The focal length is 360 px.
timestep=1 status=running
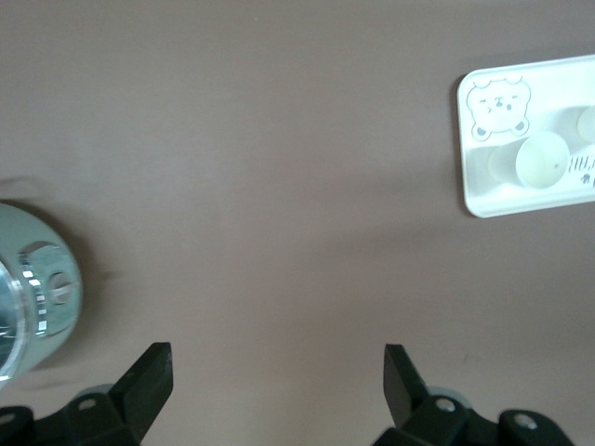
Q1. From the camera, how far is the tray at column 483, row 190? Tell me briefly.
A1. Somewhere near 22.2 inches.

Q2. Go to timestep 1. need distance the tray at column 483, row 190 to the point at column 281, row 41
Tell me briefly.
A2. Approximately 15.1 inches.

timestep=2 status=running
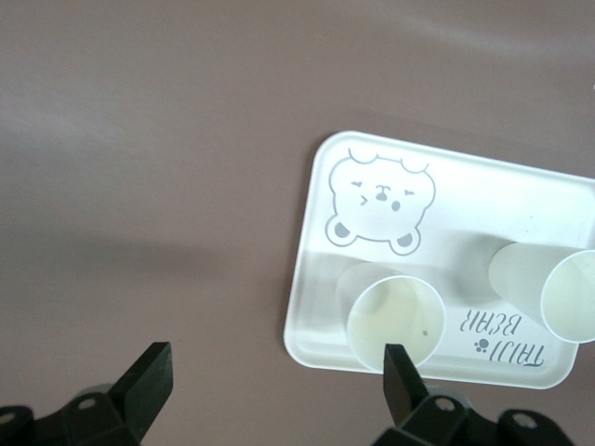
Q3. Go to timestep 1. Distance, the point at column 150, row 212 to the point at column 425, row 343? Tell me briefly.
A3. About 19.1 inches, straight-line.

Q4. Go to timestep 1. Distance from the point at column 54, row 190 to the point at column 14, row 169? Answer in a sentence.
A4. I get 2.3 inches.

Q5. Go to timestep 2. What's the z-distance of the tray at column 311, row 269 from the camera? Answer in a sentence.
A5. That's 13.3 inches.

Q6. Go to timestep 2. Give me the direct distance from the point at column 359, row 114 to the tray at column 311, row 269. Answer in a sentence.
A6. They're about 5.8 inches apart.

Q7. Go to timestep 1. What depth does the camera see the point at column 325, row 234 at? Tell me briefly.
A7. About 22.0 inches from the camera.

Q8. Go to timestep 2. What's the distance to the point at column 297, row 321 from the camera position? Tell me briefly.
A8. 13.4 inches.

